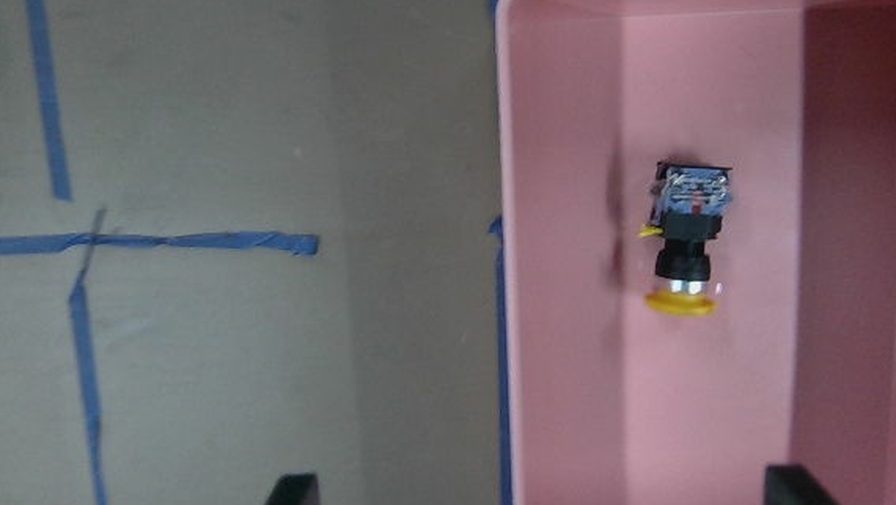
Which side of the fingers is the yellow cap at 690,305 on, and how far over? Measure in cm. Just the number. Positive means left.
-9.2

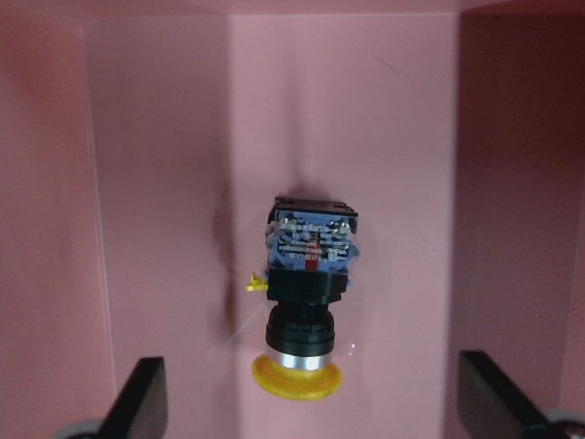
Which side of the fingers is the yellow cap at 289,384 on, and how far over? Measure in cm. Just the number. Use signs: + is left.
+0.5

